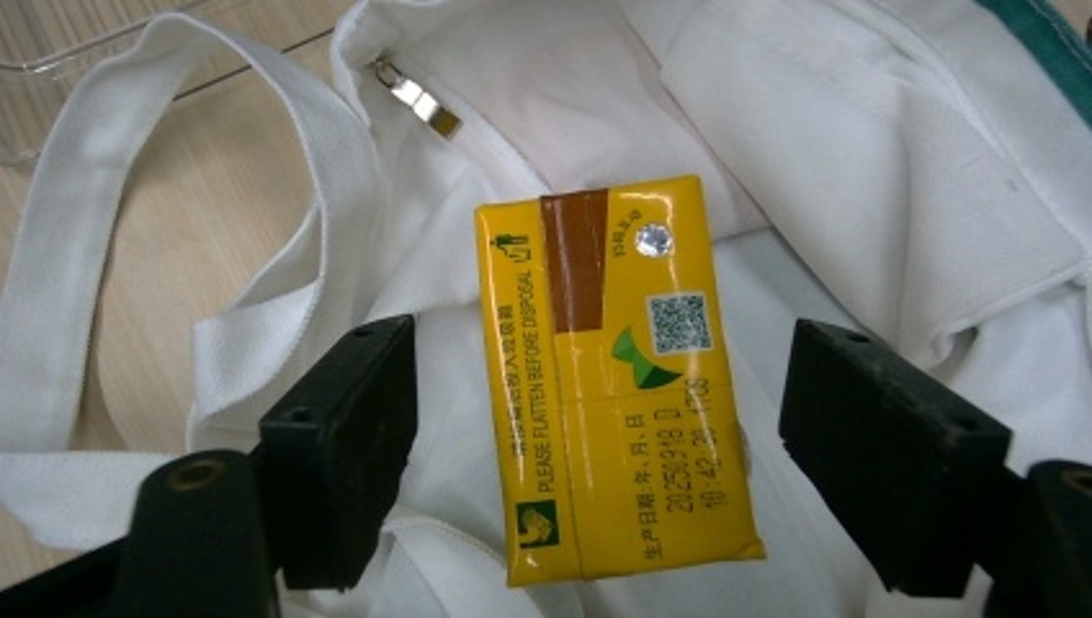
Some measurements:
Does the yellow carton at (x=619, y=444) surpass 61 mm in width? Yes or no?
No.
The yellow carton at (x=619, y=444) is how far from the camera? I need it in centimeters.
8.8 cm.
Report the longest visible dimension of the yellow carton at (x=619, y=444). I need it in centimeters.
6.1 cm.
